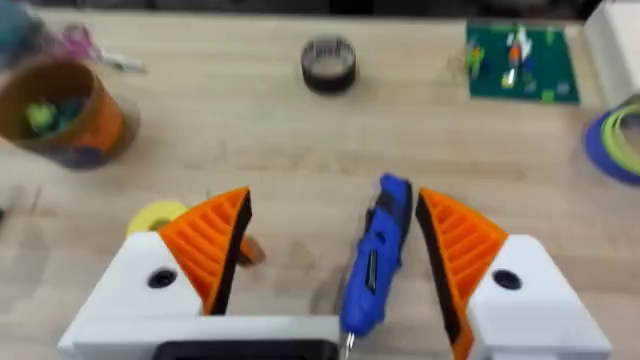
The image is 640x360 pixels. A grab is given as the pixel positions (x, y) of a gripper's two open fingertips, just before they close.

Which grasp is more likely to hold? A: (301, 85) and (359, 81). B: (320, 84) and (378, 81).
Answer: A

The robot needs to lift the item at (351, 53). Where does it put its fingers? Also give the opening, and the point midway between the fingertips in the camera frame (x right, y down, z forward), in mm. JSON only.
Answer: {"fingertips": [[299, 78], [357, 81]], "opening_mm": 90, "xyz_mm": [6, -148, 572]}

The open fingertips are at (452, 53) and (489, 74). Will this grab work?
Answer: Yes

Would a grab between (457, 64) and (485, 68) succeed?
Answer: Yes

